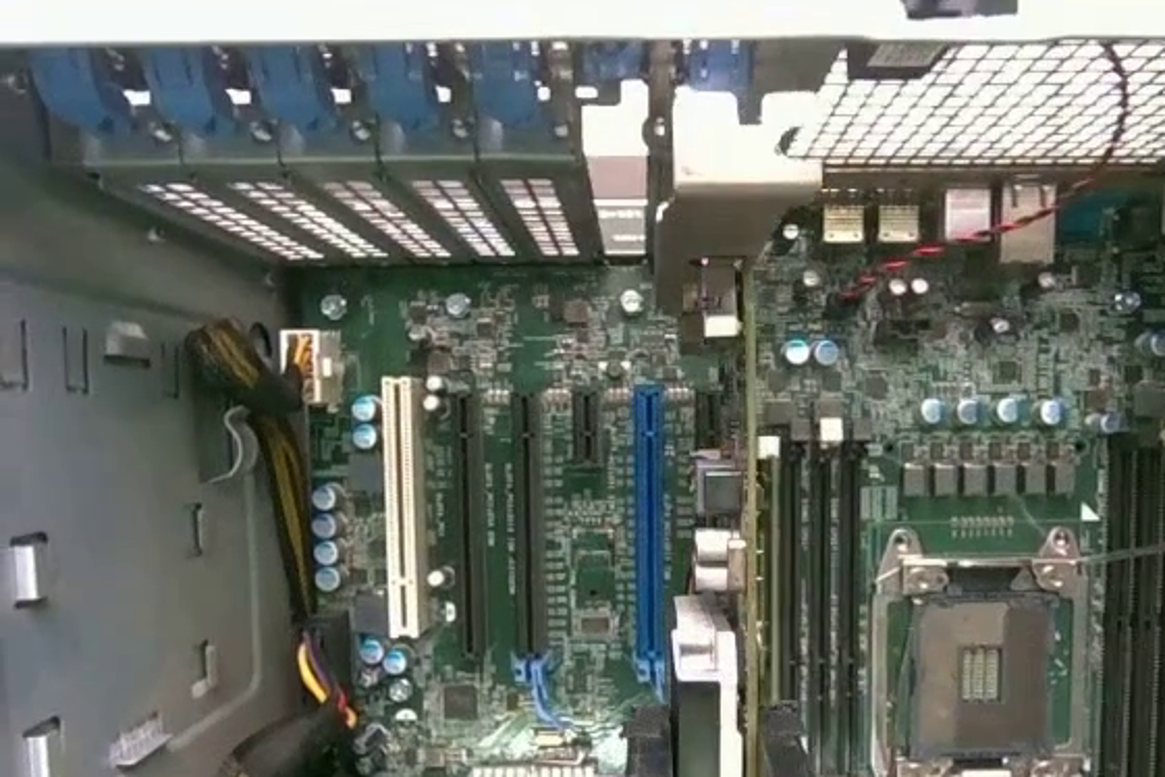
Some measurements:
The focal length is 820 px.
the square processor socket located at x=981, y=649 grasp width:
5 cm.
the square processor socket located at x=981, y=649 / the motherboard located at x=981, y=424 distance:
8 cm.
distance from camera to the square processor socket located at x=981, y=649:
29 cm.
